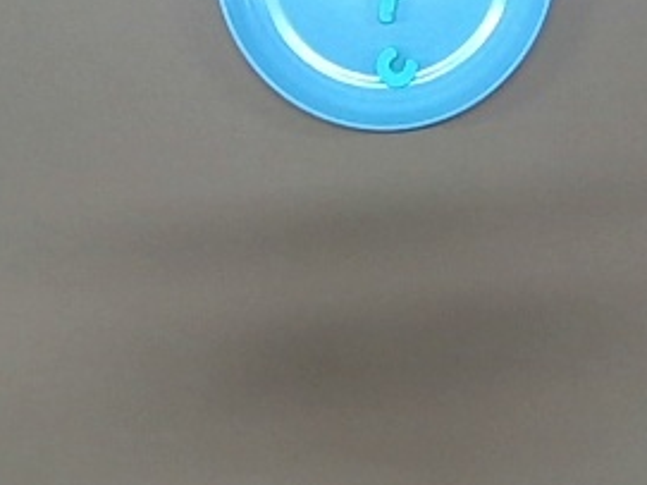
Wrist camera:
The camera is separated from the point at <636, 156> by 567 millimetres.
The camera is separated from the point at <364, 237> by 595 millimetres.
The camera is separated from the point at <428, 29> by 552 millimetres.
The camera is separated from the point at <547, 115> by 565 millimetres.
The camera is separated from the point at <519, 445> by 624 millimetres.
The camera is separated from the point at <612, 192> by 574 millimetres.
